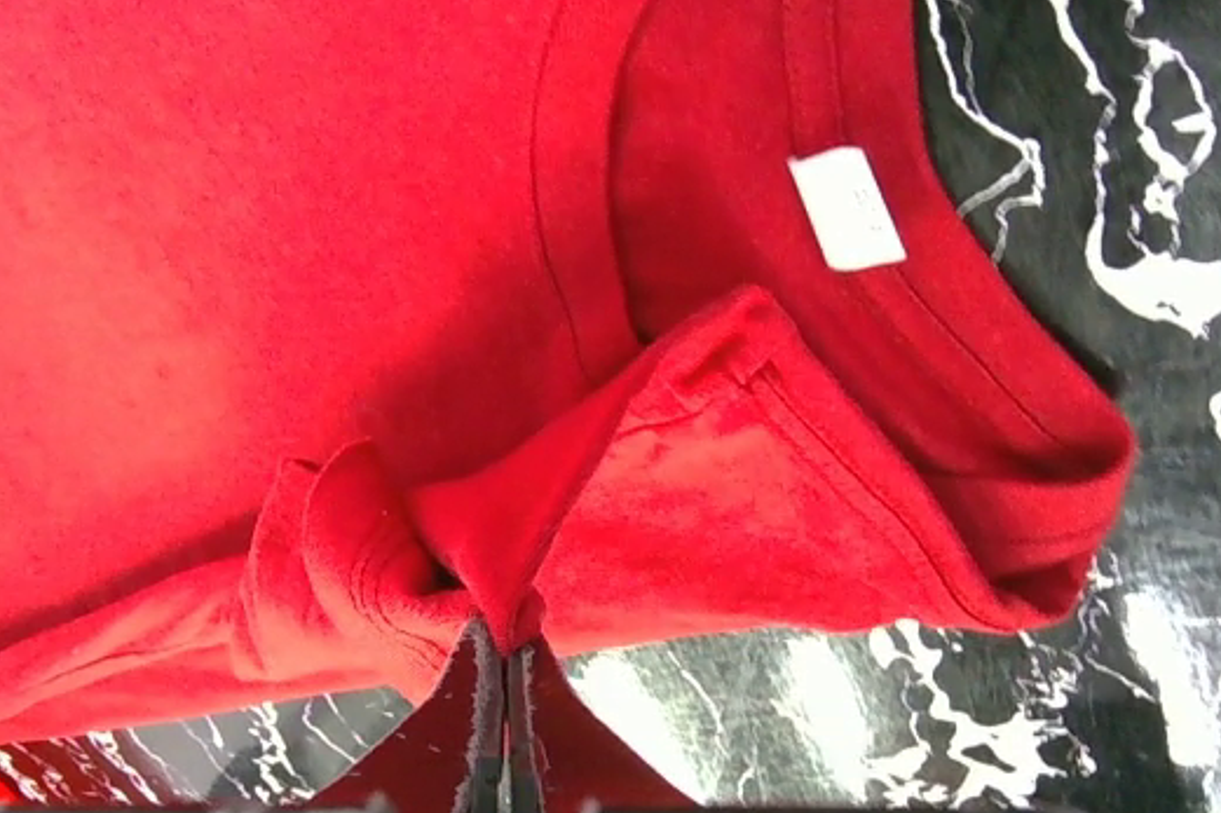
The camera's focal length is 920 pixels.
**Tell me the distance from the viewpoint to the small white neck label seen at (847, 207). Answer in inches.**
Roughly 8.1 inches from the viewpoint.

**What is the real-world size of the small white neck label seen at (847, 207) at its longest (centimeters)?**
I'd say 2.8 centimeters.

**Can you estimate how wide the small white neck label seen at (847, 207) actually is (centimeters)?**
Something like 1.6 centimeters.

